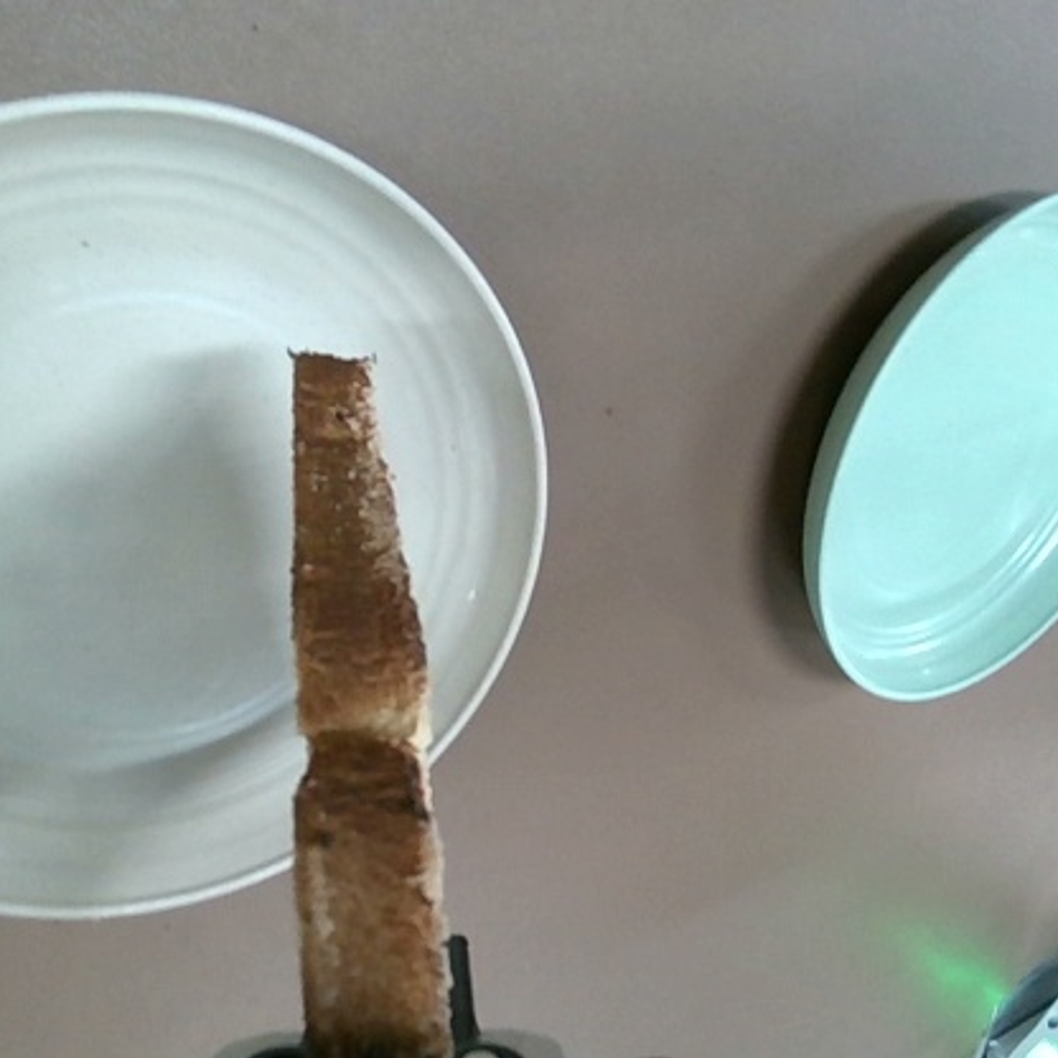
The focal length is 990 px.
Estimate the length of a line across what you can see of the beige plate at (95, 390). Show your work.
True span ≈ 20.5 cm
Edge pixels: (95, 95), (95, 916)
Span in pixels = 916 - 95 = 821 px
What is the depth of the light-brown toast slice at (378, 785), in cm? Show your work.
True span ≈ 1.6 cm
Edge pixels: (296, 791), (428, 782)
Span in pixels = sqrt((428 - 296)^2 + (791 - 782)^2) = 132 px
Depth = focal length * true span / span in pixels = 990 * 1.6 / 132 = 12.0 cm
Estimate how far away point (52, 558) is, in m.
0.23
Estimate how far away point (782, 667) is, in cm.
40.2
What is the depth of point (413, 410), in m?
0.26
